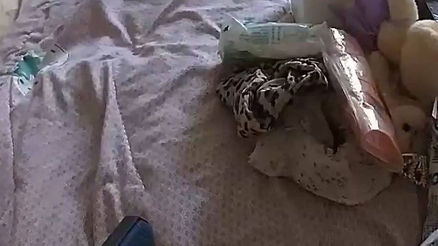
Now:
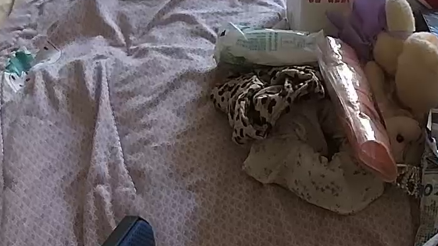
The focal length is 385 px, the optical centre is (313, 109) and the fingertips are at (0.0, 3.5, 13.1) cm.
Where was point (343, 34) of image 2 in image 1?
[347, 25]
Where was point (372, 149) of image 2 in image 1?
[376, 139]
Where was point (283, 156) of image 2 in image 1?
[288, 148]
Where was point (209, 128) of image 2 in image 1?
[215, 123]
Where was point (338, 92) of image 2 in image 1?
[341, 83]
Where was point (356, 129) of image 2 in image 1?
[360, 119]
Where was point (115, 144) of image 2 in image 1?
[123, 142]
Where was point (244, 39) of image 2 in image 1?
[247, 33]
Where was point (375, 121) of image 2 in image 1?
[380, 110]
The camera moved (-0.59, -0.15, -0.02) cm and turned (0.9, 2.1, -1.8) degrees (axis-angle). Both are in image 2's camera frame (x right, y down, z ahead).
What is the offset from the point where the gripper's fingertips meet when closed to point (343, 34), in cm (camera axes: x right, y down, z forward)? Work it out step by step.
Same point in image 1: (347, 25)
Lens distortion: small
Without the rotation = (347, 25) rotated by (-0.9, -2.1, 1.8) degrees = (335, 32)
Shift in x = 335 - 343 = -8 px, too small to triangulate
Depth ≈ 28.4 cm
Right of the camera = (x - centre x) · depth / focal length = (343 - 313) · 28.4 / 385 = 2.2 cm
Down from the camera = (y - centre y) · depth / focal length = (34 - 109) · 28.4 / 385 = -5.5 cm
Offset = (right, down, depth) - fingertips = (2.2, -5.5, 28.4) - (0.0, 3.5, 13.1) = (2.2, -9.0, 15.3) cm
Would closing now pinch that exact spot? no
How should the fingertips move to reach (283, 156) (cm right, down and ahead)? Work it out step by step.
Same point in image 1: (288, 148)
Lens distortion: too large to triangulate
Depth ≈ 22.8 cm
Right of the camera = (x - centre x) · depth / focal length = (283 - 313) · 22.8 / 385 = -1.8 cm
Down from the camera = (y - centre y) · depth / focal length = (156 - 109) · 22.8 / 385 = 2.8 cm
Offset = (right, down, depth) - fingertips = (-1.8, 2.8, 22.8) - (0.0, 3.5, 13.1) = (-1.8, -0.7, 9.7) cm
Would closing now pinch that exact spot? no
